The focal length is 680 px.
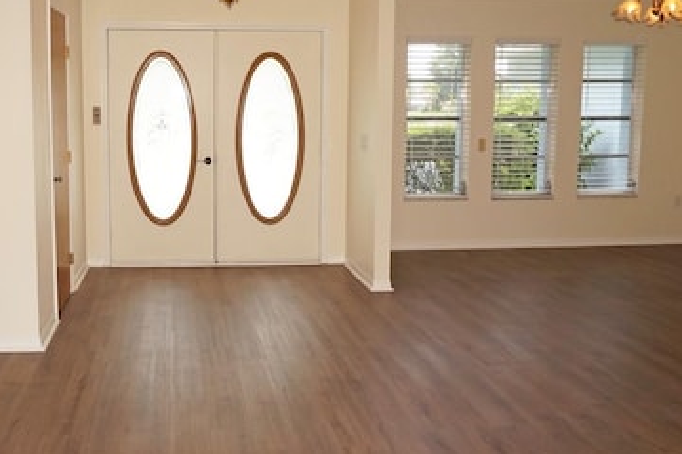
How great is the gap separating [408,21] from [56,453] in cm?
567

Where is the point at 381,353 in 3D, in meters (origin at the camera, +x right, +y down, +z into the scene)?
(0.23, 0.74, 4.13)

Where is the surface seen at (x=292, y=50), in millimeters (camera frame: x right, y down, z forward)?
(-465, -1660, 6367)

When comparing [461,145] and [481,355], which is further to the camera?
[461,145]

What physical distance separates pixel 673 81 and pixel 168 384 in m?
6.63

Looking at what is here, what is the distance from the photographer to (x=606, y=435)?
3171mm

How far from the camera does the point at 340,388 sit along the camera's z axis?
3.57 m

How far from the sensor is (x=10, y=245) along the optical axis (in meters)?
3.84

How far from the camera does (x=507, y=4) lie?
7.31 metres

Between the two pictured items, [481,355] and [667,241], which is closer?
[481,355]

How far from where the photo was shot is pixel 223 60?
6.25 m

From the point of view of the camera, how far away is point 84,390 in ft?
11.1

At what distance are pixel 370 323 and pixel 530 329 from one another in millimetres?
1049

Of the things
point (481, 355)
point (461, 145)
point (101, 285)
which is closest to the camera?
point (481, 355)

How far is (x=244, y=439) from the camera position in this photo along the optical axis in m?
2.94

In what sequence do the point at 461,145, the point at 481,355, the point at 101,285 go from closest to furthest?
the point at 481,355
the point at 101,285
the point at 461,145

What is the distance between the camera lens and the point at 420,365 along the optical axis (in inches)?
156

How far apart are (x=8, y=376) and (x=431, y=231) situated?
4.92 m

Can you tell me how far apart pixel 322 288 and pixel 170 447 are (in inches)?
115

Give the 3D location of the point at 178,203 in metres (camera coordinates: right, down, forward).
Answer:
(-1.55, -0.23, 6.36)

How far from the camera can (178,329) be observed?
4.46 meters

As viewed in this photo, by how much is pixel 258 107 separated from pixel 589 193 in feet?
12.6

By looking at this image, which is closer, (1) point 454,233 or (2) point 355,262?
(2) point 355,262
